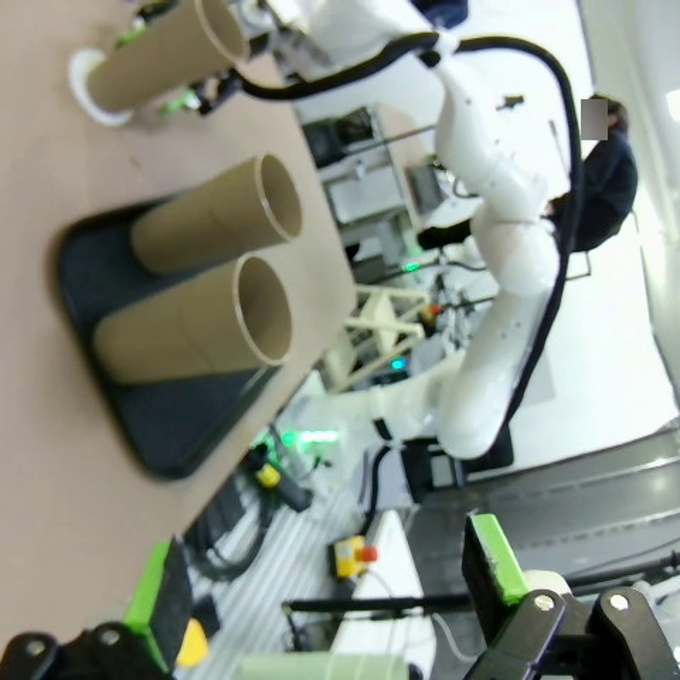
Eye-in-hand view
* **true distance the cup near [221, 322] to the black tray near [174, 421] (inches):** 8
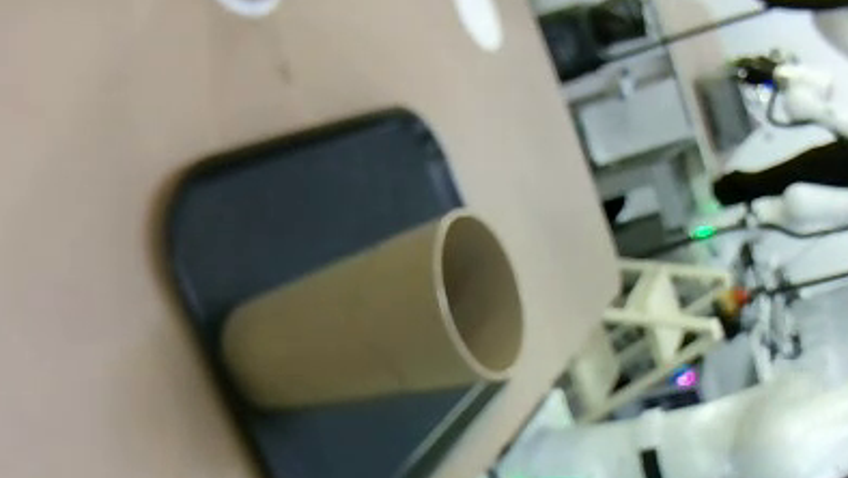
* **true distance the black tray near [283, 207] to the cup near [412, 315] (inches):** 8
